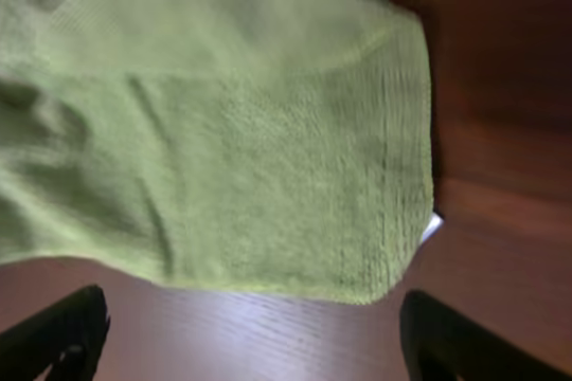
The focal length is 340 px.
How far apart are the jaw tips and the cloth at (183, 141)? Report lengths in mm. Looks like 132 mm.
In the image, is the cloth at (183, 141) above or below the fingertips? In the image, the cloth at (183, 141) is above the fingertips.
